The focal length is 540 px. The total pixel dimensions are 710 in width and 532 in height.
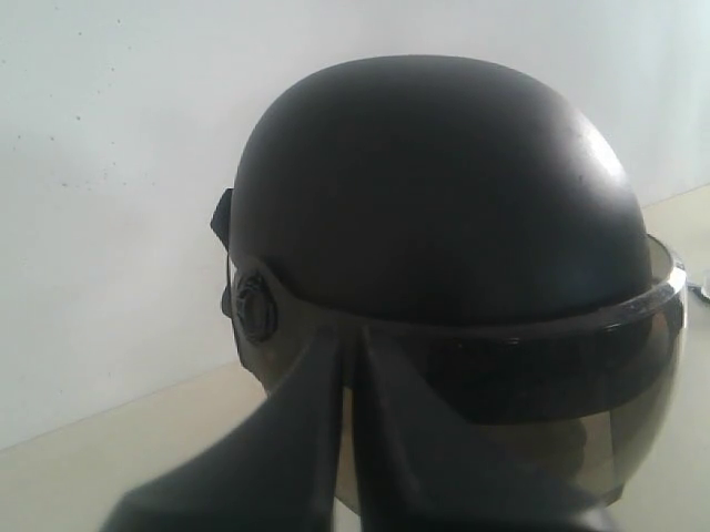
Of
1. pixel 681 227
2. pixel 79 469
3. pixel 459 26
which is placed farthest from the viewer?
pixel 681 227

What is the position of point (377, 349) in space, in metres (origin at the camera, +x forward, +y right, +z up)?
(0.102, 0.005, -0.020)

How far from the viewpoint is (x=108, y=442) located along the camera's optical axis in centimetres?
60.0

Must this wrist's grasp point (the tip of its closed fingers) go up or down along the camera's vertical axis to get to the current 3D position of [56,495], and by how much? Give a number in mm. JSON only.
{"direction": "down", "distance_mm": 214}

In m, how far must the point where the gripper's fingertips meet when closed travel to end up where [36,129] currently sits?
0.553

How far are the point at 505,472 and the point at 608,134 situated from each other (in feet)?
3.696

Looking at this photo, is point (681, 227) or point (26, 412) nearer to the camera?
point (26, 412)

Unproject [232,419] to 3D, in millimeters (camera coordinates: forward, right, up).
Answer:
(606, -133, -198)

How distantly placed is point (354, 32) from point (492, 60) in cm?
25.0

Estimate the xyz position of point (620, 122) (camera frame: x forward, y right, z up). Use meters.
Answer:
(1.066, 0.518, 0.230)

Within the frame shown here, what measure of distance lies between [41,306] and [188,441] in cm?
21.3

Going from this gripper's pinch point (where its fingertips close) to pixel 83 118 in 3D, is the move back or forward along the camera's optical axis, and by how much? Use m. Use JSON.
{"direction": "forward", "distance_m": 0.449}

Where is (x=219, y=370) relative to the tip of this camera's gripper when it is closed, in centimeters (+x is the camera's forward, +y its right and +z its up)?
(59.3, -17.6, -13.7)

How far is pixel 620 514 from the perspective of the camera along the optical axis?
1.567 ft

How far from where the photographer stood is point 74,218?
0.587 meters

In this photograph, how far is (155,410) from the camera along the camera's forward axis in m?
0.645

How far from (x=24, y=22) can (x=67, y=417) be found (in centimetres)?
42.9

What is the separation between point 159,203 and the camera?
2.067ft

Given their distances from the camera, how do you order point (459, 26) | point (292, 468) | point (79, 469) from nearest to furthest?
1. point (292, 468)
2. point (79, 469)
3. point (459, 26)

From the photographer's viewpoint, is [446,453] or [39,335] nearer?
[446,453]

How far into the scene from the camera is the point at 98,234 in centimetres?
60.4

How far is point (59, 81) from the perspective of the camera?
0.549 m

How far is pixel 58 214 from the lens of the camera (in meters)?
0.578

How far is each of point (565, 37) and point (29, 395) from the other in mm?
920

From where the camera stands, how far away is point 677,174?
4.083 ft

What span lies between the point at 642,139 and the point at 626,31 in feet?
0.773

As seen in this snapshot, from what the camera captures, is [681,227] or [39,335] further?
[681,227]
